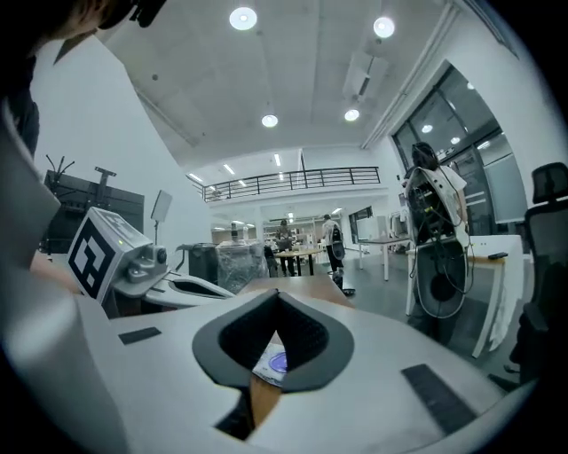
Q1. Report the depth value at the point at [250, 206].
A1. The camera is 4894 mm from the point at [250, 206].

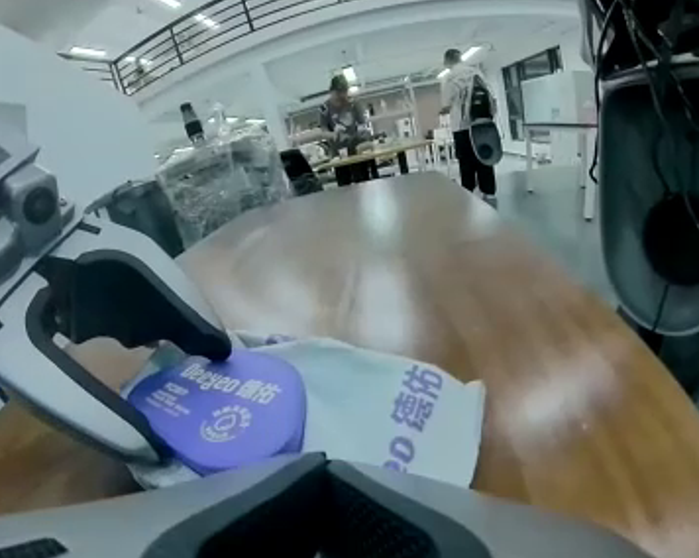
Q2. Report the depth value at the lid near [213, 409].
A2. The camera is 126 mm from the lid near [213, 409].

